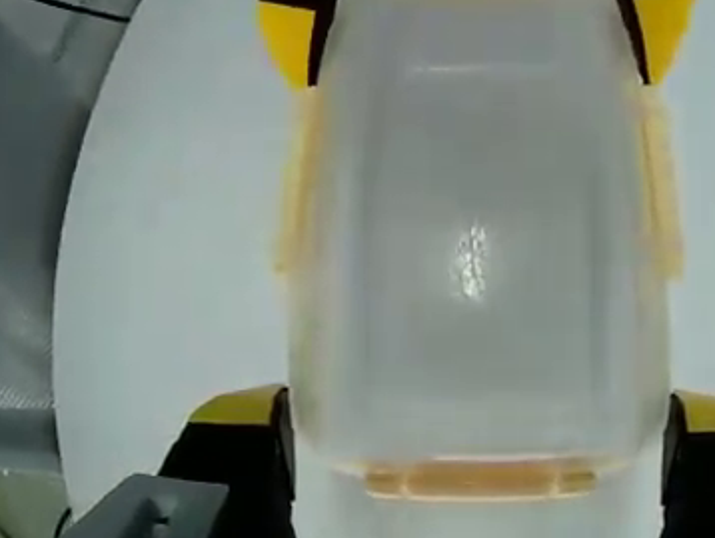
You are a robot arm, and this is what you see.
From where this photo was taken, how far away is the point at <418, 427>? Answer in a sentence.
That's 138 mm.
Now determine: the point at <698, 391> or the point at <202, 247>, which is farther from the camera? Tell me briefly.
the point at <202, 247>
Work out whether the point at <178, 397> or the point at <338, 483> is the more distant one. Answer in a sentence.
That would be the point at <178, 397>.
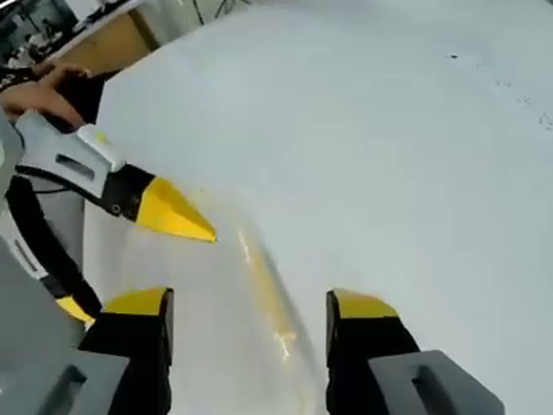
From where this photo was taken, how far away is the point at <242, 12>? Answer in a sentence.
That's 576 mm.
Now determine: the point at <376, 263> or the point at <131, 43>, which is farther from the camera? Tell me briefly.
the point at <131, 43>
Work out whether the point at <83, 30> or the point at <346, 268> is the more distant one. Answer in a sentence.
That would be the point at <83, 30>.
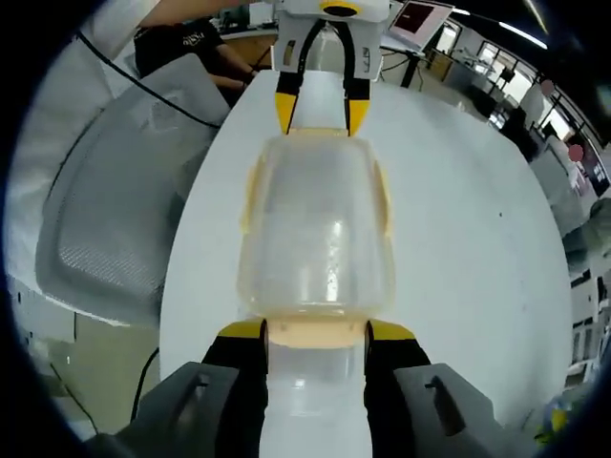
From where this photo was taken, how far away is the point at <471, 236>? Answer in a sentence.
That's 264 mm.
Now determine: the point at <326, 390> or the point at <372, 107>, which is farther from the camera? Tell me briefly.
the point at <372, 107>
Work out whether the point at <360, 73> or the point at <411, 208> is the more distant one. Answer in a sentence.
That would be the point at <411, 208>.
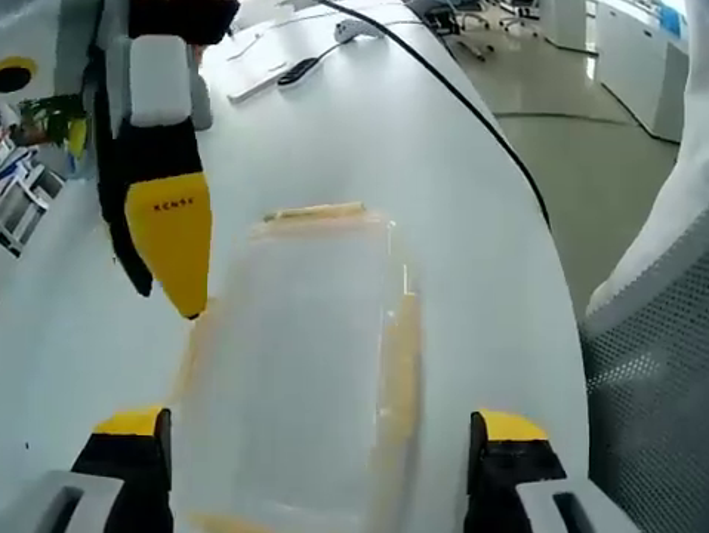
From where this photo was taken, how far away is the point at <459, 430>? Answer in a sentence.
That's 162 mm.
Now determine: the point at <242, 473> or the point at <268, 338>, which is farther from the camera? Tell me briefly.
the point at <268, 338>
Work out whether the point at <215, 421> or the point at <418, 168> is the more distant one. Answer in a sentence.
That would be the point at <418, 168>.
